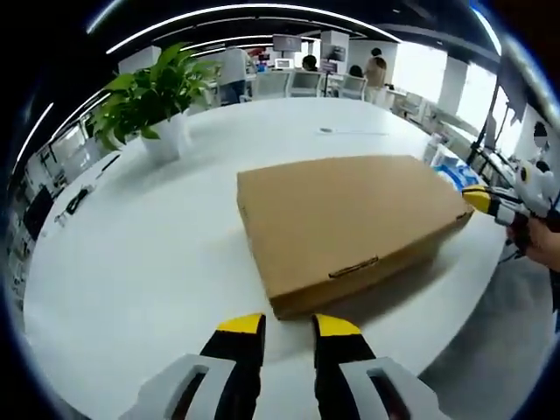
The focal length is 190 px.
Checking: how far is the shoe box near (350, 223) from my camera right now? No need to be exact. The estimated depth of the shoe box near (350, 223) from the camera is 6 inches.
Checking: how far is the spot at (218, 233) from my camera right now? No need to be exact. The estimated depth of the spot at (218, 233) from the camera is 10 inches.
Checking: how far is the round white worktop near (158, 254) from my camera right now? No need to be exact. The estimated depth of the round white worktop near (158, 254) from the camera is 9 inches.
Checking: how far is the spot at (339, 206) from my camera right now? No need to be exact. The estimated depth of the spot at (339, 206) from the camera is 7 inches.
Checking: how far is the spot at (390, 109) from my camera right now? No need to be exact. The estimated depth of the spot at (390, 109) from the camera is 133 inches.
